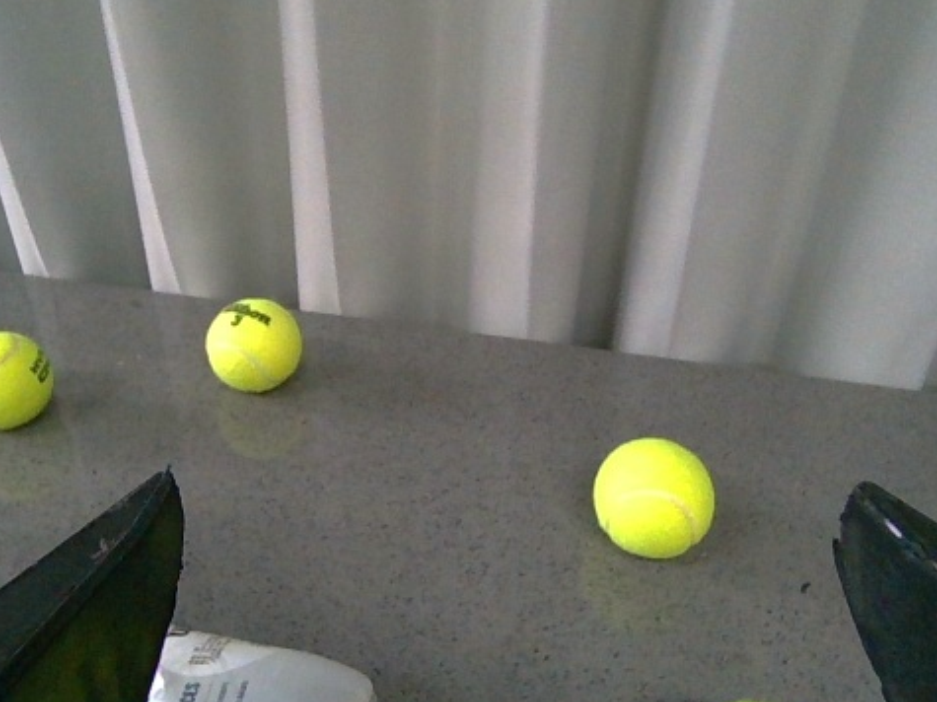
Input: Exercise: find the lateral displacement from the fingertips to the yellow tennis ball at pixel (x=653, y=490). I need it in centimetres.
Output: 11 centimeters right
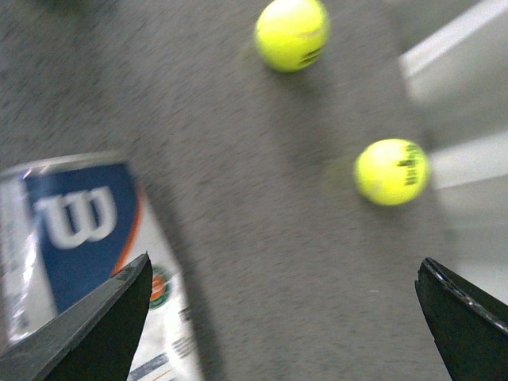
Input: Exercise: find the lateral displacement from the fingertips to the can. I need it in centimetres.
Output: 11 centimeters left
